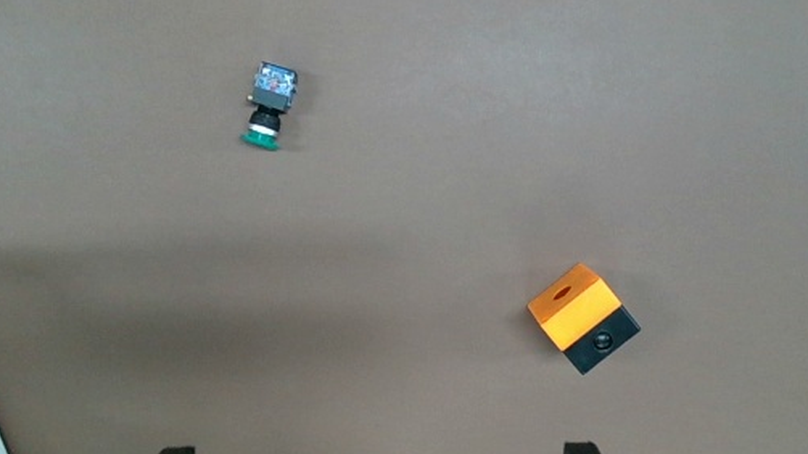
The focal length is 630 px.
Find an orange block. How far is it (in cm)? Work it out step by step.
Location: (577, 301)
Edge pixels: (544, 329), (603, 281)
Size in the image = sqrt((603 - 544)^2 + (329 - 281)^2) = 76 px
Actual size: about 7.0 cm
Depth = focal length * actual size / size in the image = 630 * 7.0 / 76 = 58.0 cm
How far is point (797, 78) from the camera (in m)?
0.62
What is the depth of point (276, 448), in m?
0.68
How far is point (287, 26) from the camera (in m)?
0.61
